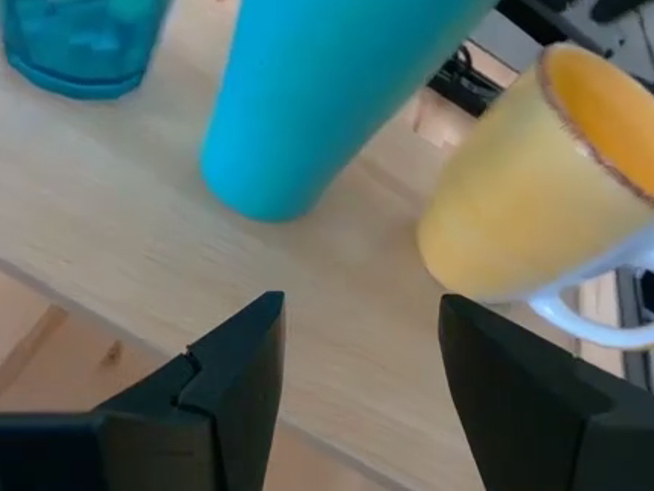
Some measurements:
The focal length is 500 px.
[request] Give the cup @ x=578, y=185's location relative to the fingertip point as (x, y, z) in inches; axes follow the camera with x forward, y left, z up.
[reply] (2.3, -3.1, 1.3)
